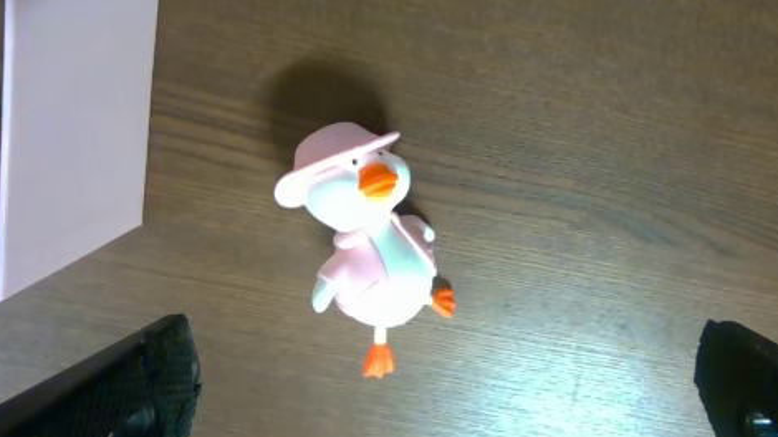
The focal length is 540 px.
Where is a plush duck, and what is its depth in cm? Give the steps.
Location: (346, 181)
Edge pixels: (325, 128), (392, 326)
Size in the image = sqrt((392 - 325)**2 + (326 - 128)**2) = 209 px
True size ~ 10.3 cm
Distance from the camera = focal length * true size / size in the image = 540 * 10.3 / 209 = 26.6 cm
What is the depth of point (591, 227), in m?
0.313
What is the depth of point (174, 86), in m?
0.285
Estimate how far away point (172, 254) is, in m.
0.296
